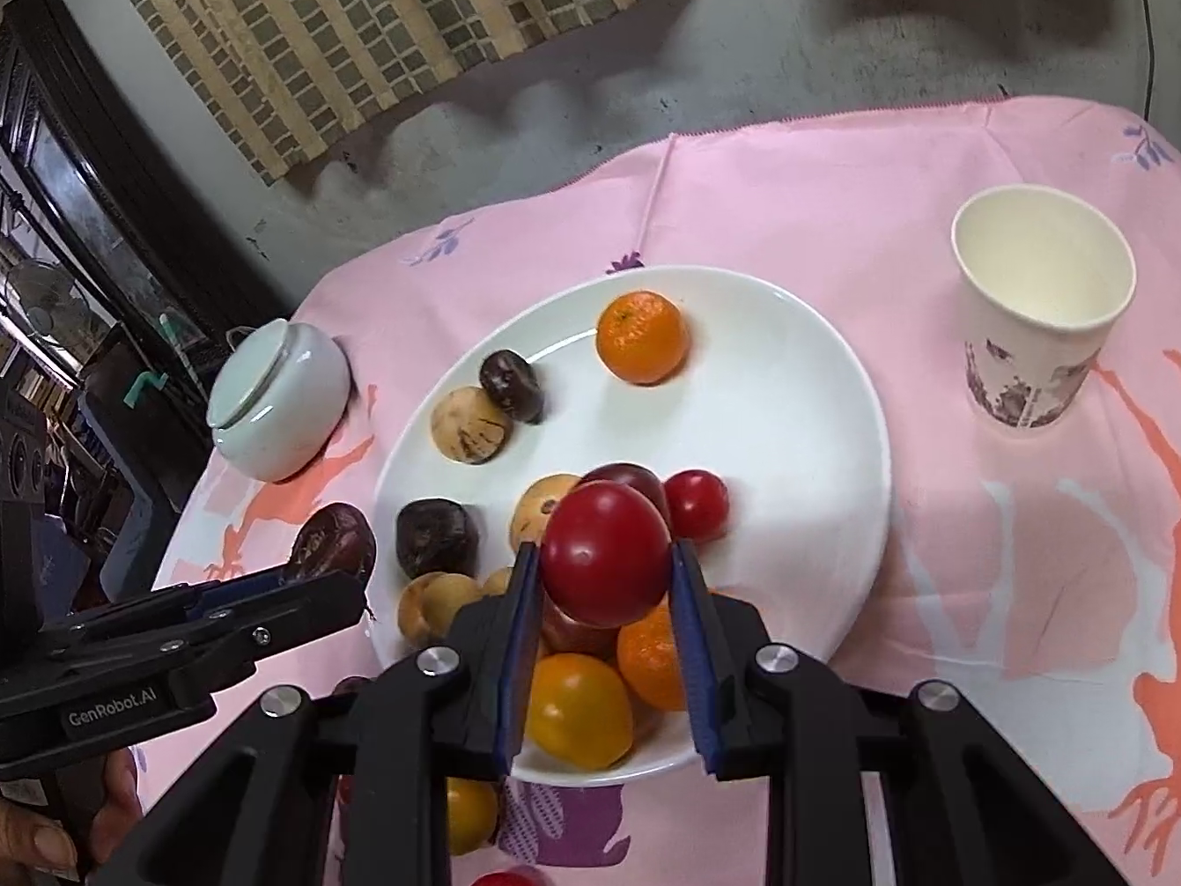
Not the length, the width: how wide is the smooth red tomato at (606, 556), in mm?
About 27 mm
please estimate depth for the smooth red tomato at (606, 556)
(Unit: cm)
About 10.9 cm
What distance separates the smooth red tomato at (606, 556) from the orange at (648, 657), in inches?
About 3.0 in
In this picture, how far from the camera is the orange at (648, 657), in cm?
About 16.5 cm
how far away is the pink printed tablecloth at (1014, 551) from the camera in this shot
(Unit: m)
About 0.158 m
